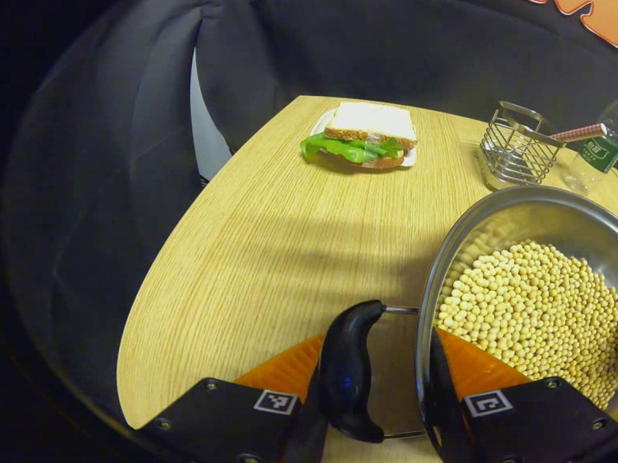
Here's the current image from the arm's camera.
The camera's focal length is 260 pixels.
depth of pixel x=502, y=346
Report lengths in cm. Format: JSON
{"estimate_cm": 12.4}
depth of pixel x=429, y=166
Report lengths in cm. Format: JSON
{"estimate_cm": 27.6}
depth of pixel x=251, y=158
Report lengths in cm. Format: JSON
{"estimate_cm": 31.9}
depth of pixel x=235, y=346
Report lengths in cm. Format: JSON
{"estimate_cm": 17.2}
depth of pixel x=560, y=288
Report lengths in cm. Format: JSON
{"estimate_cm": 13.5}
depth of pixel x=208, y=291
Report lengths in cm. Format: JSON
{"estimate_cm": 20.5}
